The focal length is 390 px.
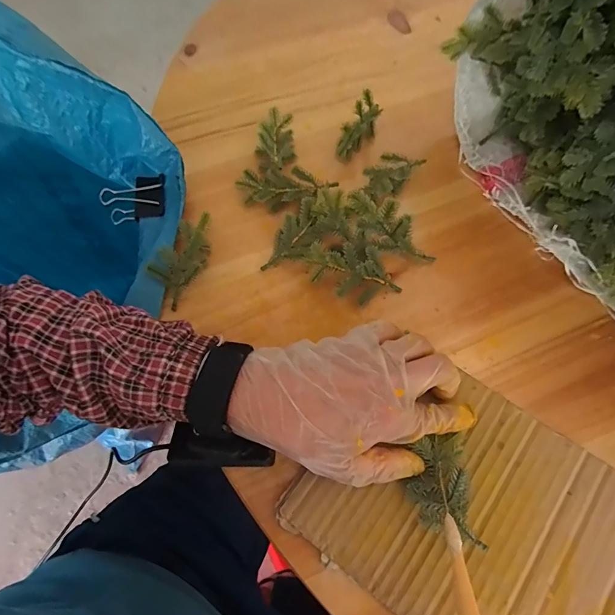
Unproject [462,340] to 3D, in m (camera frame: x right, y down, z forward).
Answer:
(0.129, 0.029, 0.325)

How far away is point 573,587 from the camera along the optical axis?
9.44 inches

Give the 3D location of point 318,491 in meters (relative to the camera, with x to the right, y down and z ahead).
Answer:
(0.007, 0.129, 0.261)

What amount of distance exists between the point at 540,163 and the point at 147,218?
0.37m

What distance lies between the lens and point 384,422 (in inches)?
9.08

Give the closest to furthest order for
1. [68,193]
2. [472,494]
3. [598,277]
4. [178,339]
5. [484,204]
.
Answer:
[178,339]
[472,494]
[598,277]
[484,204]
[68,193]

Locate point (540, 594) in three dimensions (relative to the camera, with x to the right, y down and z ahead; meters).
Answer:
(0.148, 0.184, 0.238)

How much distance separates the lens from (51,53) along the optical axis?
0.33 meters

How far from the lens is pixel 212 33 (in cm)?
49.5

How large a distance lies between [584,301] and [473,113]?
223mm

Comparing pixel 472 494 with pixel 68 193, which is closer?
pixel 472 494

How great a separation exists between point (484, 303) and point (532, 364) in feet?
0.21

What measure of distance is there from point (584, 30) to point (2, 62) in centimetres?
46.5

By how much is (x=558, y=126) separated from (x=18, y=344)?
452mm

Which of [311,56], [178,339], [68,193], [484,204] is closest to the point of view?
[178,339]

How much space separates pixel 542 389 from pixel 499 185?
0.19m

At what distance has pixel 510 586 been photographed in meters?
0.24

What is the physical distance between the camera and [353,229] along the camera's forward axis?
33.6 centimetres

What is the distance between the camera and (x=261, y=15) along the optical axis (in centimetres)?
50.4

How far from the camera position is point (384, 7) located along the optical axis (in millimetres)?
530

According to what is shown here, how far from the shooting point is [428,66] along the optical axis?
1.579 ft

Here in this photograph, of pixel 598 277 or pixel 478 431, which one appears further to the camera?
pixel 598 277
